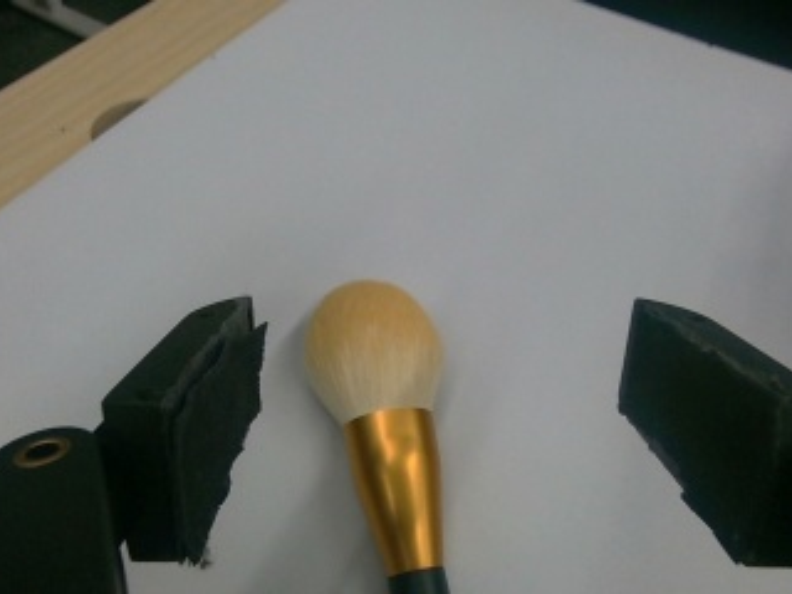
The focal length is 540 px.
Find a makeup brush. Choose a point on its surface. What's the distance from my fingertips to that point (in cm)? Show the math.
Where the fingertips would meet: at (439, 333), depth: about 11.4 cm
Makeup brush: at (372, 340), depth: about 17.4 cm
Ahead = object depth - fingertip depth = 17.4 - 11.4 = 6.0 cm
Right of the fingertips: about -1.6 cm
Down from the fingertips: about 0.6 cm
Straight-line distance = sqrt(ahead^2 + right^2 + down^2) = sqrt(6.0^2 + (-1.6)^2 + 0.6^2) = 6.2 cm
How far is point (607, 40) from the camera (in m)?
0.349
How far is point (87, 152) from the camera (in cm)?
25.5
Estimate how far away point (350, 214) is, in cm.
24.7
